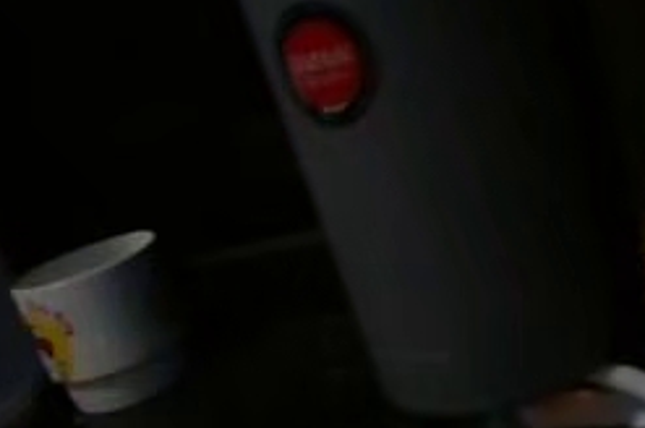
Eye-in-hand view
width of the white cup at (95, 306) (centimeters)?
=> 7.6 centimeters
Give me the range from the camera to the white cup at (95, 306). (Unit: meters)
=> 0.573 meters
